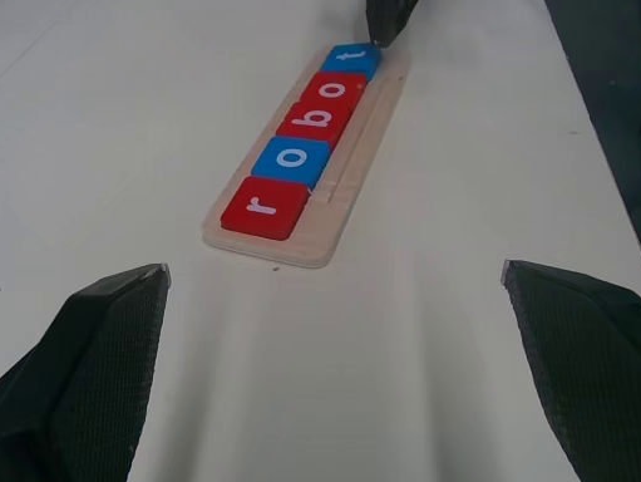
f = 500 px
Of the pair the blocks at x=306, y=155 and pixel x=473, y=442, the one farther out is the blocks at x=306, y=155.
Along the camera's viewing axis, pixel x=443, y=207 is 8.6 in out.
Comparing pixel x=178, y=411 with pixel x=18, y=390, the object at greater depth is pixel x=178, y=411.
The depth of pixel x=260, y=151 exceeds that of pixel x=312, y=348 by 2.8 in.
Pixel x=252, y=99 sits 11.1 in from the camera.
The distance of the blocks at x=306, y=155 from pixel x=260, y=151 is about 1.1 in.
